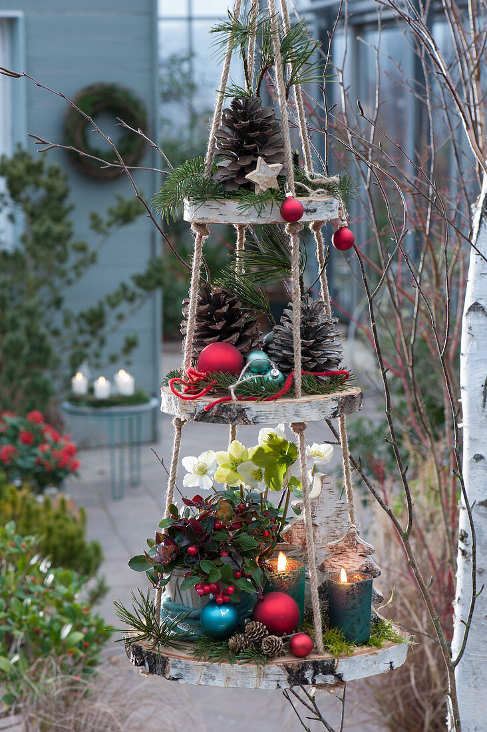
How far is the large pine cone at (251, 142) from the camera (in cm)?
387.8
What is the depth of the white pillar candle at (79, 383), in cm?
965.3
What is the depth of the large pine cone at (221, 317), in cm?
394.9
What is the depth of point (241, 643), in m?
3.779
